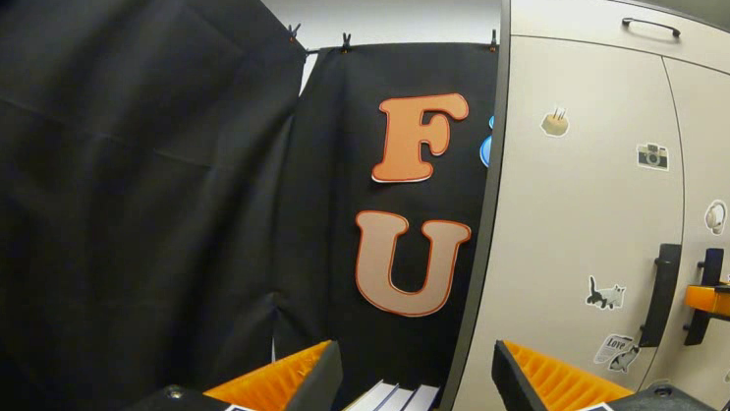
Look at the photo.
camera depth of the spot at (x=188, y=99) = 0.630 m
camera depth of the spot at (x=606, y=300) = 0.274 m
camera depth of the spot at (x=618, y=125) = 0.300 m
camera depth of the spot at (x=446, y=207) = 0.826 m
